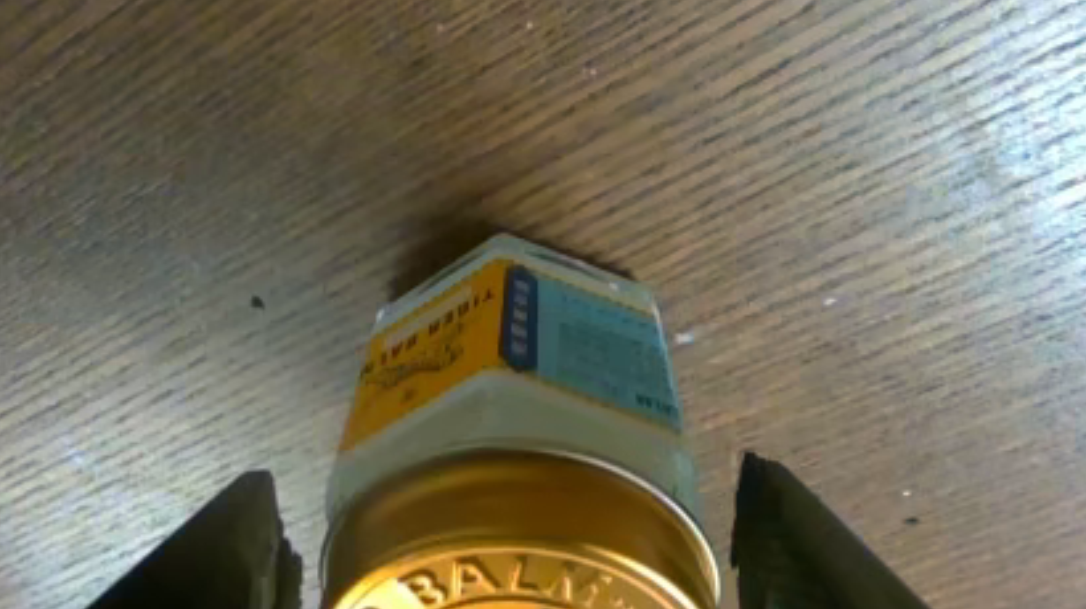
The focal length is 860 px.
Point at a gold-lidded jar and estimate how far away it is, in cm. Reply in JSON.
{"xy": [520, 567], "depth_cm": 7.2}
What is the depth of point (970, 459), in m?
0.129
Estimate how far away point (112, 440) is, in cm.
13.9
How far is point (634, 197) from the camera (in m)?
0.113
